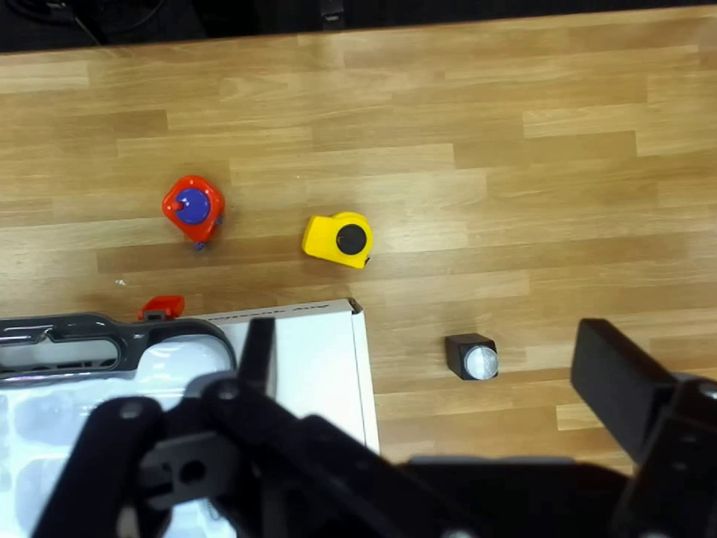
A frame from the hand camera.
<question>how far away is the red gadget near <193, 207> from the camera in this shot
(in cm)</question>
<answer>About 51 cm.</answer>
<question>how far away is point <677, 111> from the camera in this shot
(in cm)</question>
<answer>About 58 cm.</answer>
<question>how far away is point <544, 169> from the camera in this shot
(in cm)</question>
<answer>About 57 cm.</answer>
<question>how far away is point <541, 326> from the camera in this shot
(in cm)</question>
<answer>About 58 cm.</answer>
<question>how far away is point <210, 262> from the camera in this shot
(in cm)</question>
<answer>About 55 cm.</answer>
